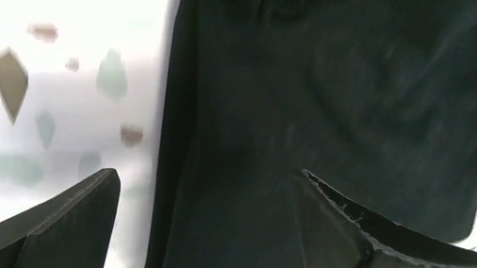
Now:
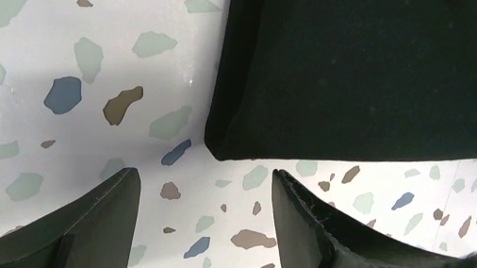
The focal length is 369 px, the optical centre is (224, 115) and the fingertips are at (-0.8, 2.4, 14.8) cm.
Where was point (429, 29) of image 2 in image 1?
[338, 170]
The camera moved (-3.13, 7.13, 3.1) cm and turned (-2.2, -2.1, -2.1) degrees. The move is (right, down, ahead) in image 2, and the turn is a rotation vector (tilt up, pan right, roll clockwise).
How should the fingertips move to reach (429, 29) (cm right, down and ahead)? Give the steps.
Match in image 1: (338, 170)
Lens distortion: small
Corrected for the turn = (338, 170) rotated by (2.2, 2.1, 2.1) degrees = (350, 161)
Parallax in y = 161 − 29 = 132 px
Pixels from centre = 161 − 115 = 46 px
Depth = (focal length × move down − pixels from centre × move ahead) ÷ parallax = (369 × 7.13 − 46 × 3.1) ÷ 132 = (2630.97 − 142.6) ÷ 132 = 2488.37 ÷ 132 = 18.9 cm
Right of the camera = (x − centre x) × depth ÷ focal length = (429 − 224) × 18.9 ÷ 369 = 10.5 cm
Down from the camera = (y − centre y) × depth ÷ focal length = (29 − 115) × 18.9 ÷ 369 = -4.4 cm
From the fingertips = (right, down, depth) − fingertips = (10.5, -4.4, 18.9) − (-0.8, 2.4, 14.8) = (11.3, -6.8, 4.1) cm
If I closed now, would that point be between the fingertips? no
